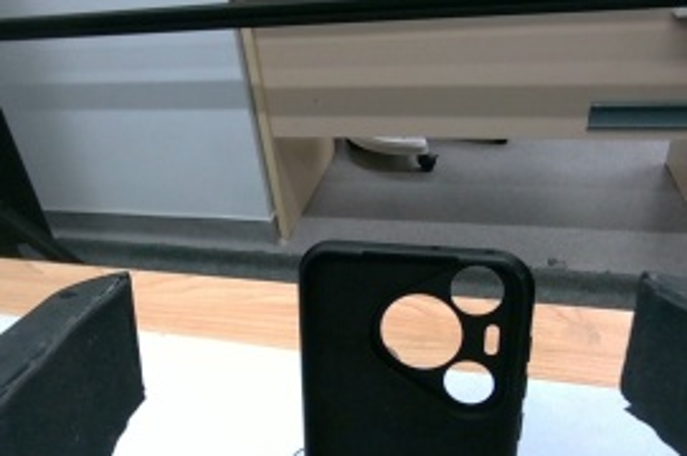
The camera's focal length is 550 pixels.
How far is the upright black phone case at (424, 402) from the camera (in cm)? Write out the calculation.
Actual span ≈ 7.8 cm
Edge pixels: (305, 402), (520, 402)
Span in pixels = 520 − 305 = 215 px
Distance = focal length × actual span / span in pixels = 550 × 7.8 / 215 = 20.0 cm
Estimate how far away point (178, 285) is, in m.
0.488
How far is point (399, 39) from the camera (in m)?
1.254
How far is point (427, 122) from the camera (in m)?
1.356
